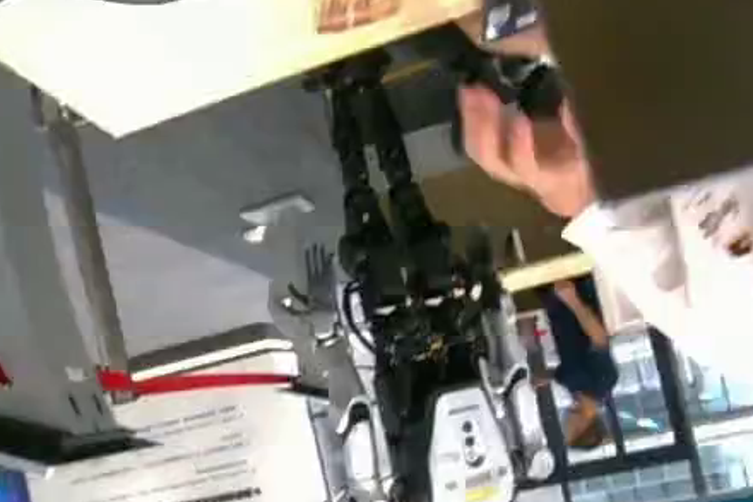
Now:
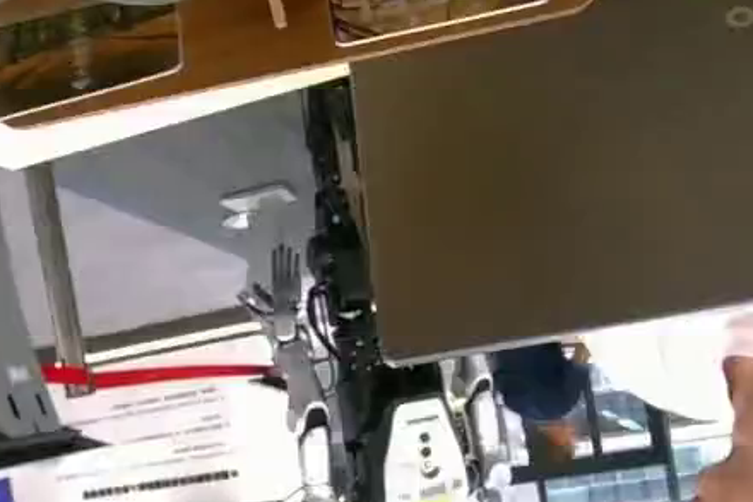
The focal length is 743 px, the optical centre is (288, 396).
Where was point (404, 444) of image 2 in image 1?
[448, 434]
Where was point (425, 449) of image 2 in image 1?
[468, 439]
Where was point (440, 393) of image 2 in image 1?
[480, 382]
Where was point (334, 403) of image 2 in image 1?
[375, 397]
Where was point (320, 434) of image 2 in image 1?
[363, 428]
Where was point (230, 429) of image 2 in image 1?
[250, 448]
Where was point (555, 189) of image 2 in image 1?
[749, 35]
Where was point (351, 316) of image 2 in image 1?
[386, 311]
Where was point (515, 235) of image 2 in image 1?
[715, 79]
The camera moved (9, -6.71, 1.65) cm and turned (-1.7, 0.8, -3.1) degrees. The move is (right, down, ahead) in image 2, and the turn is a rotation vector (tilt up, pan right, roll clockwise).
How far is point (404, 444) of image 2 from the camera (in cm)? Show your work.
In image 1: (448, 434)
Lens distortion: small
With the camera's turn undone = (448, 434) rotated by (1.7, -0.8, 3.1) degrees = (435, 420)
Parallax in x = 435 - 404 = 31 px
Pixels from centre = 435 - 288 = 147 px
Depth = (focal length * move right - pixels from centre * move ahead) / parallax = (743 * 9 - 147 * 1.65) / 31 = (6687 - 242.55) / 31 = 6444.45 / 31 = 207.9 cm
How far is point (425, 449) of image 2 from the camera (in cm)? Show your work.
In image 1: (468, 439)
Lens distortion: small
With the camera's turn undone = (468, 439) rotated by (1.7, -0.8, 3.1) degrees = (455, 426)
Parallax in x = 455 - 425 = 30 px
Pixels from centre = 455 - 288 = 167 px
Depth = (focal length * move right - pixels from centre * move ahead) / parallax = (743 * 9 - 167 * 1.65) / 30 = (6687 - 275.55) / 30 = 6411.45 / 30 = 213.7 cm
